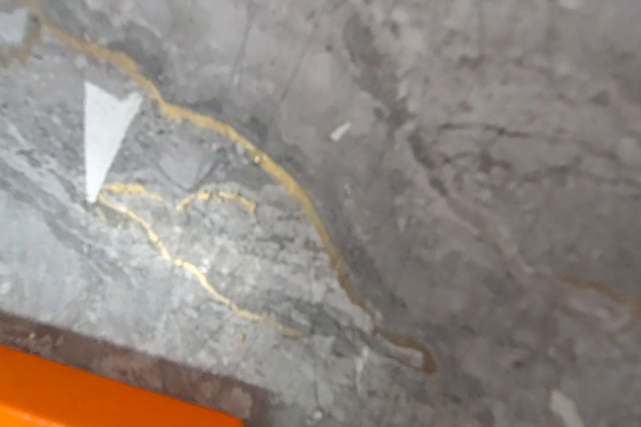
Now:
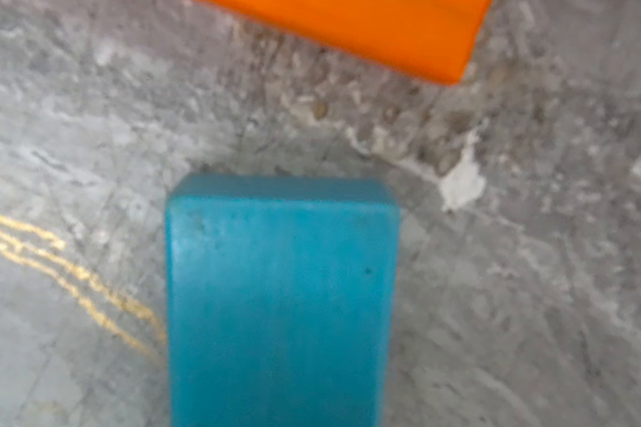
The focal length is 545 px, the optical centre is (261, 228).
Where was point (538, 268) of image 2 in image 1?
out of view
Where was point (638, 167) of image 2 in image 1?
out of view
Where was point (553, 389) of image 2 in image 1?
out of view
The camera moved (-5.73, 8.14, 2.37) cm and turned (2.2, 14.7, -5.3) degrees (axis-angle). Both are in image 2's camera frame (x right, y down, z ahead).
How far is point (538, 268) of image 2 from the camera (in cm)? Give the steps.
Match in image 1: out of view, so can't triangulate
Depth by eye ≈ 8.3 cm
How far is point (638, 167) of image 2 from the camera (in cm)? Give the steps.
Match in image 1: out of view, so can't triangulate
Depth by eye ≈ 7.8 cm
